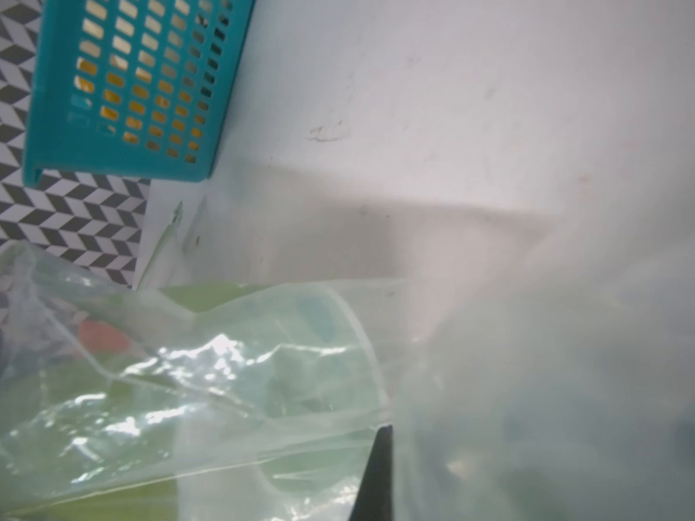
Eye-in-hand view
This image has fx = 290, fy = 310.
Operator: distance the surface at (295, 137) and the surface at (492, 53)
I need it in meters.
Robot: 0.110 m
Operator: distance the surface at (215, 233) and the surface at (628, 183)
I need it in meters.
Robot: 0.245 m
Operator: distance the surface at (641, 112) and the surface at (467, 238)
I need it in meters.
Robot: 0.046 m
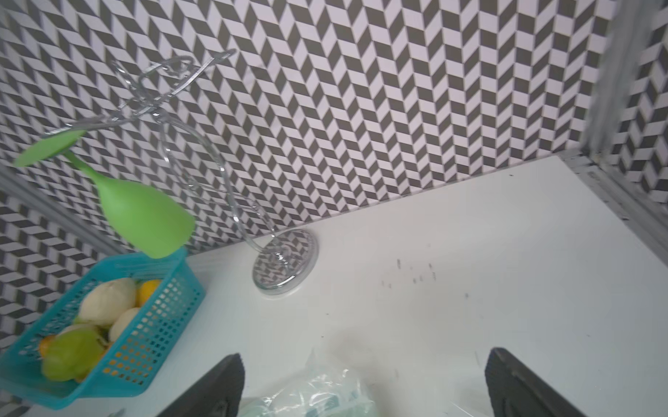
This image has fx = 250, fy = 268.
Operator: distance the surface at (163, 416) and the surface at (273, 289)
I need it in meters.
Robot: 0.406 m
Operator: distance the surface at (127, 394) and the surface at (241, 254)
I need it in meters.
Robot: 0.281 m
Operator: distance the surface at (446, 404) and the surface at (377, 151)
I need it in meters.
Robot: 0.374 m
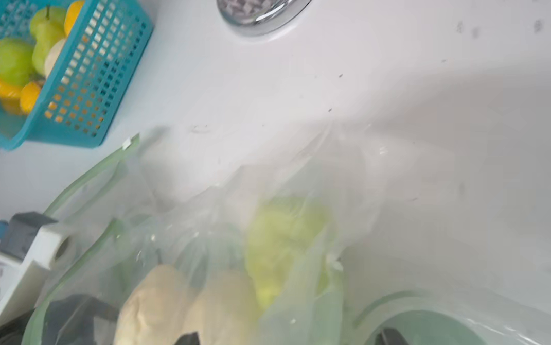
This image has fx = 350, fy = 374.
Operator: distance the surface at (16, 303) and the surface at (192, 91)
I need it in meters.
Robot: 0.253 m
Operator: distance the surface at (431, 23) and the surface at (326, 152)
I need it in meters.
Robot: 0.133 m
Operator: distance the surface at (491, 252) and the surface at (493, 141)
I need it in meters.
Robot: 0.071 m
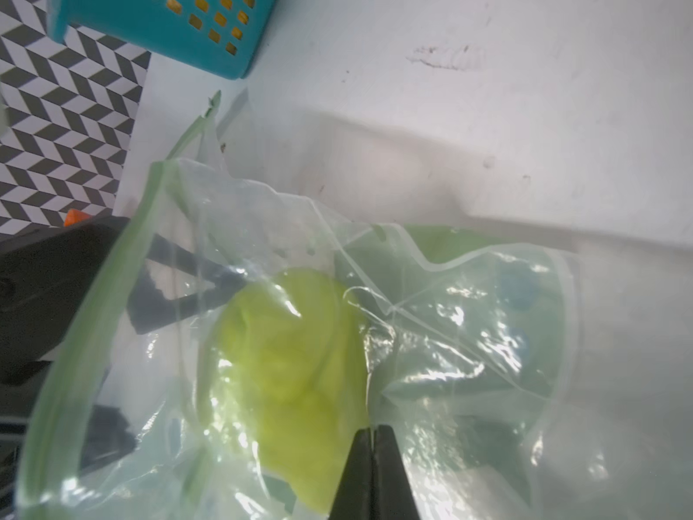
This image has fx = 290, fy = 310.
Operator: distance the surface at (558, 141) and the surface at (320, 40)
I need it in meters.
Robot: 0.154 m
Operator: distance the surface at (15, 211) and the surface at (593, 415)
I need it in meters.
Robot: 0.684 m
Operator: distance the surface at (589, 395) and the surface at (638, 172)
I need it in meters.
Robot: 0.062 m
